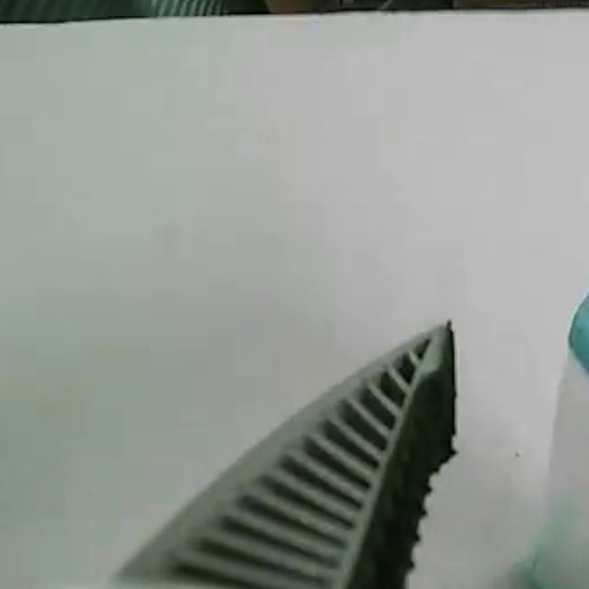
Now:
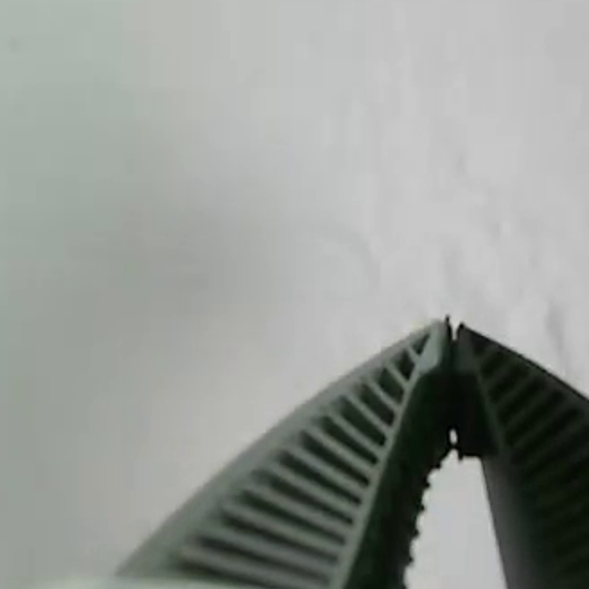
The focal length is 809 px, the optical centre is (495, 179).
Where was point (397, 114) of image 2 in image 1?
hidden
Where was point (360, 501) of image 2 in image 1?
on the gripper
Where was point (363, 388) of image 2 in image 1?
on the gripper
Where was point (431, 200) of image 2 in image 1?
hidden
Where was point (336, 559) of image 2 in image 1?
on the gripper
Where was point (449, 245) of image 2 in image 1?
hidden
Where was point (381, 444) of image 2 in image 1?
on the gripper
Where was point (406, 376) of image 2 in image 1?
on the gripper
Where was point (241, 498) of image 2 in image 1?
on the gripper
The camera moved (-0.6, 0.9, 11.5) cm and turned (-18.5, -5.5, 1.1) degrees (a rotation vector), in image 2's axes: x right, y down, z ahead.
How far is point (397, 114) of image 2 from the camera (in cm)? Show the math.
In image 1: hidden, so can't triangulate
Depth ≈ 29.0 cm
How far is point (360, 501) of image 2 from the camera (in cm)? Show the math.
In image 1: it moves with the camera, so can't triangulate
Depth ≈ 9.4 cm
